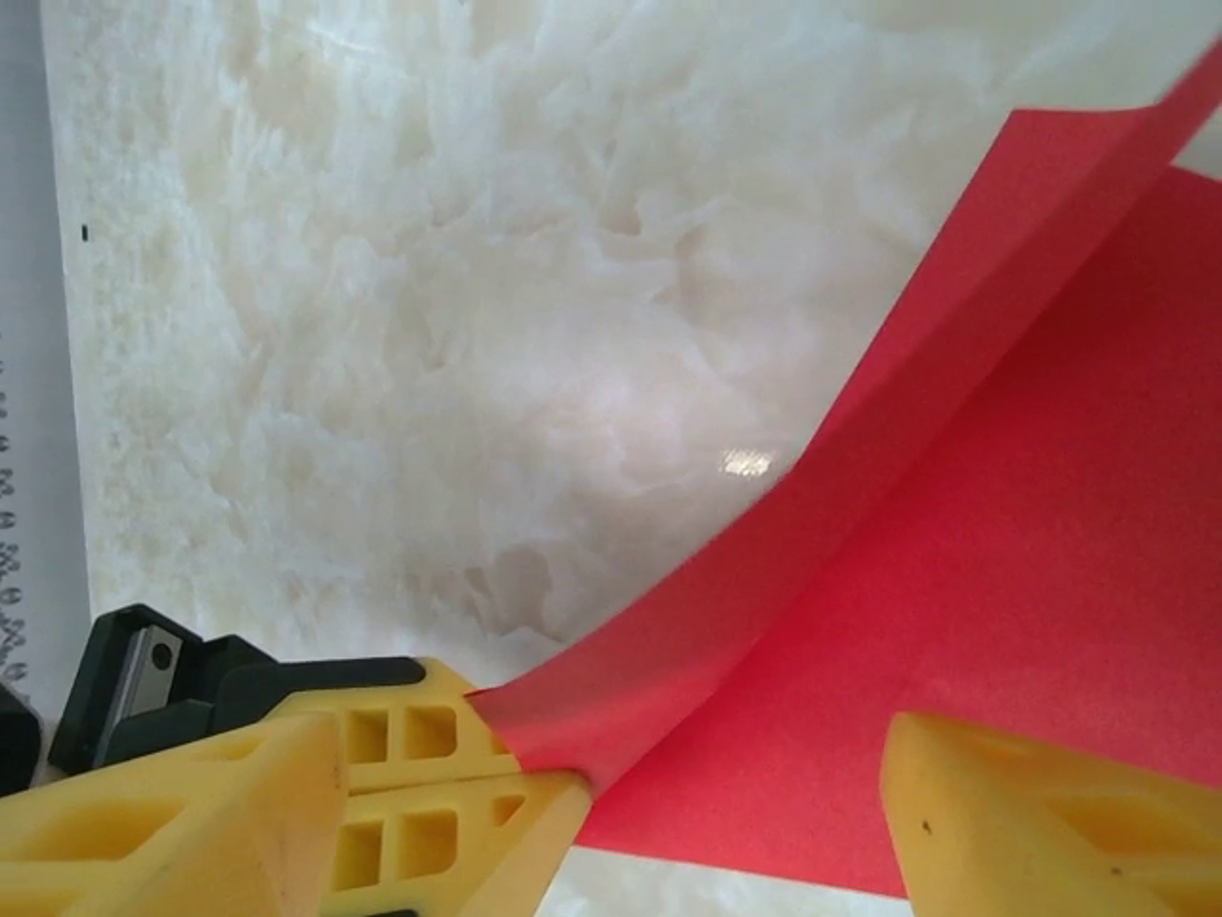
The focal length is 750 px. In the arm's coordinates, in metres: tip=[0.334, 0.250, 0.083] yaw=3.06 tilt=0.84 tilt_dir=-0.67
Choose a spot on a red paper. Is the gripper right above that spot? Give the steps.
Red paper: pixel (1028, 587)
Going straight down, the gripper lands at: (855, 644)
Error right in the picture ~ 0.031 m
Error up in the picture ~ 0.015 m
Picture right, in the arm's axes = (cos(yaw), sin(yaw)) = (cos(3.06), sin(3.06)) = (-0.997, 0.082)
Picture up, in the arm's axes = (-sin(yaw), cos(yaw)) = (-0.082, -0.997)
Move = error right * picture right + error up * picture up = 0.031 * (-0.997, 0.082) + 0.015 * (-0.082, -0.997) = (-0.032, -0.012) m
Goal = tip + move = (0.334, 0.250) + (-0.032, -0.012) = (0.302, 0.238) m
Length of the move = sqrt((-0.032)**2 + (-0.012)**2) = 0.034 m
Lined up (within 0.02 m)? 0.034 >= 0.02, so no
